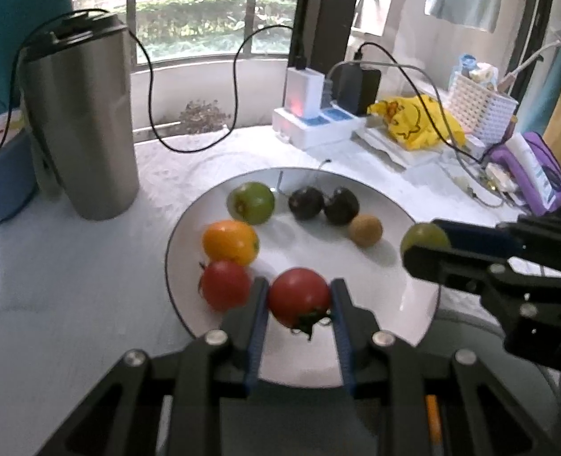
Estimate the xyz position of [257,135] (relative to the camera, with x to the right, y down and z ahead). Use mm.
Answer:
(-30, -116, 328)

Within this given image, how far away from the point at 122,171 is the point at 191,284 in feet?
0.394

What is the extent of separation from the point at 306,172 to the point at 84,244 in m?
0.202

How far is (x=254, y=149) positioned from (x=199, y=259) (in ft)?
0.569

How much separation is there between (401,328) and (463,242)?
0.204 ft

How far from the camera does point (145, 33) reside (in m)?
1.184

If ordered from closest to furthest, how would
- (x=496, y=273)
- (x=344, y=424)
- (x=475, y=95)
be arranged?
(x=496, y=273), (x=344, y=424), (x=475, y=95)

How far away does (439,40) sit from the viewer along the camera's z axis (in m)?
1.242

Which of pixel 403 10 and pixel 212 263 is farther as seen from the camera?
pixel 403 10

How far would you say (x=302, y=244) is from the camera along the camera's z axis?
7.99 inches

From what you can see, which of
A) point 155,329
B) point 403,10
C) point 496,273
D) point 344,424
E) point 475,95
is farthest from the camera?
point 403,10

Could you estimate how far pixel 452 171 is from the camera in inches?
12.32

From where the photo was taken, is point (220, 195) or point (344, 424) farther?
point (220, 195)

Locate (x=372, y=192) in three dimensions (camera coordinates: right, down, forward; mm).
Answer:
(77, -29, 218)

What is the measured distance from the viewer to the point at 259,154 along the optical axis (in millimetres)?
297

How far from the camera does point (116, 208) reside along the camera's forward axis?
0.208 m

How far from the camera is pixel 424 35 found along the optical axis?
4.392 ft

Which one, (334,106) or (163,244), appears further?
(334,106)

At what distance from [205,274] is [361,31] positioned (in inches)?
87.06

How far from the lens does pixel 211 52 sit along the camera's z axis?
4.797 ft

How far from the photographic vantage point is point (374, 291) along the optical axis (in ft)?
0.582

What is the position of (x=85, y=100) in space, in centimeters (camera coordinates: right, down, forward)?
(-13.3, -8.4, 13.5)

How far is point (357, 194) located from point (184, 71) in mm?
1626
